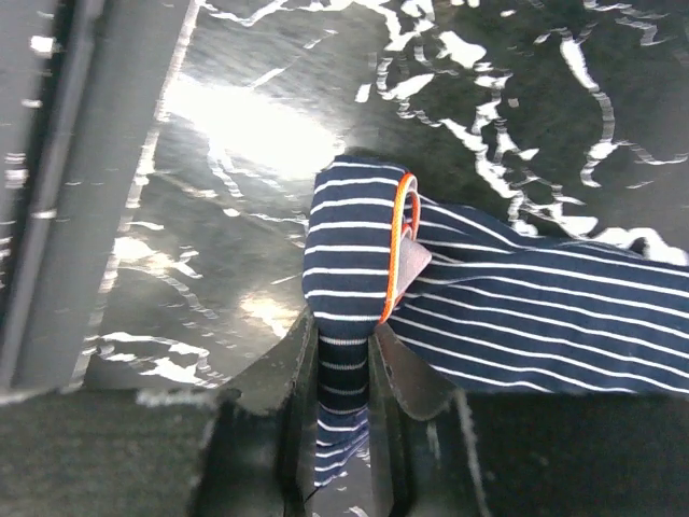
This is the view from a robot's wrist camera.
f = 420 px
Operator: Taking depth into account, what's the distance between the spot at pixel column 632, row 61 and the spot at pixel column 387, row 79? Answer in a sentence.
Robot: The segment joining the spot at pixel column 632, row 61 and the spot at pixel column 387, row 79 has a length of 3.2 in.
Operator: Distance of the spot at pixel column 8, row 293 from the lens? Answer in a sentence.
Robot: The depth of the spot at pixel column 8, row 293 is 7.1 in.
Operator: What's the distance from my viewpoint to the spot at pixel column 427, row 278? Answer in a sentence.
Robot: The depth of the spot at pixel column 427, row 278 is 6.0 in.
